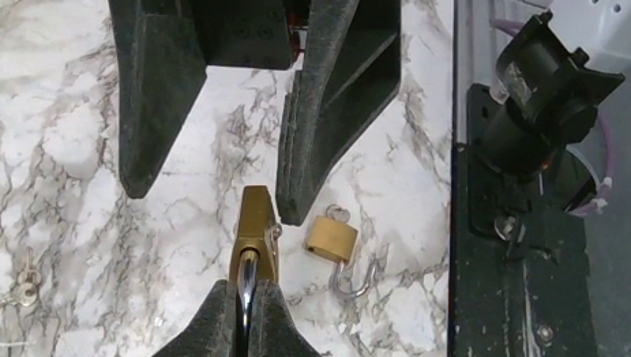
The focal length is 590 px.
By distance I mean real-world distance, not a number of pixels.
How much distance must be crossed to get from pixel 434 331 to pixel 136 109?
335 mm

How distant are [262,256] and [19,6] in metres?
0.526

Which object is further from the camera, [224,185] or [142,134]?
[224,185]

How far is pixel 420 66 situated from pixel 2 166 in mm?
434

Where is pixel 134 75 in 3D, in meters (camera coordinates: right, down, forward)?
(-0.061, -0.034, 0.196)

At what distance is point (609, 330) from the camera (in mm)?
501

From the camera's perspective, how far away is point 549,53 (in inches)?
19.03

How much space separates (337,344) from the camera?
0.431 meters

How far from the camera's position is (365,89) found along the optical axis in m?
0.225

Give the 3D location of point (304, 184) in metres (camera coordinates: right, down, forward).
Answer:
(-0.004, 0.002, 0.187)

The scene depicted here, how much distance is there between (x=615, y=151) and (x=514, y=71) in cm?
21.9

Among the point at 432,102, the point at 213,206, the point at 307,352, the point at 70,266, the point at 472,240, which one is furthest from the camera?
the point at 432,102

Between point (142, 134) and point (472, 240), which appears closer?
point (142, 134)

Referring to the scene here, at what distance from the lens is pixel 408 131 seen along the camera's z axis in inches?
23.36

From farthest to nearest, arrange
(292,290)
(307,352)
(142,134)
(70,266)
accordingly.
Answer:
(292,290), (70,266), (142,134), (307,352)

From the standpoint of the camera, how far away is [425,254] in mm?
504

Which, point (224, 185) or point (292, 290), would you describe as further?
point (224, 185)

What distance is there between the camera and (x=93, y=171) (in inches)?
18.44

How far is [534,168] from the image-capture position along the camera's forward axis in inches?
22.09

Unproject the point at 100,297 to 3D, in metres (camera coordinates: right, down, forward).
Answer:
(-0.153, 0.084, 0.404)

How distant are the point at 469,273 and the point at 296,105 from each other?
0.362m

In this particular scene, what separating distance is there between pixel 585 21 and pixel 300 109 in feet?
1.171

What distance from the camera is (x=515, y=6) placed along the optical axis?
78.1 centimetres
